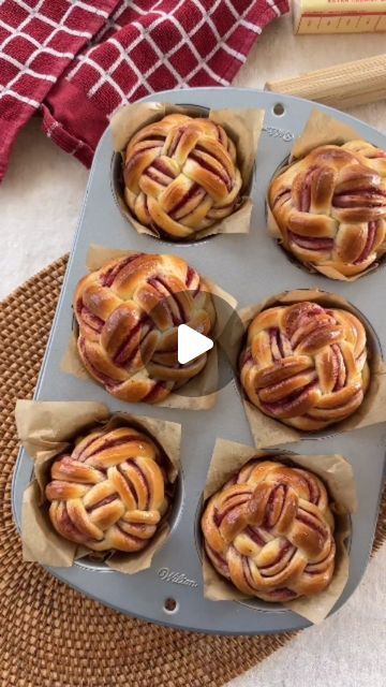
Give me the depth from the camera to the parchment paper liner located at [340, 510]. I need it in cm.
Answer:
72.5
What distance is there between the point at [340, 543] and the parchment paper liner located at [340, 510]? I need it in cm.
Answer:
2.0
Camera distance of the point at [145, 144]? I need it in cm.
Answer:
73.4
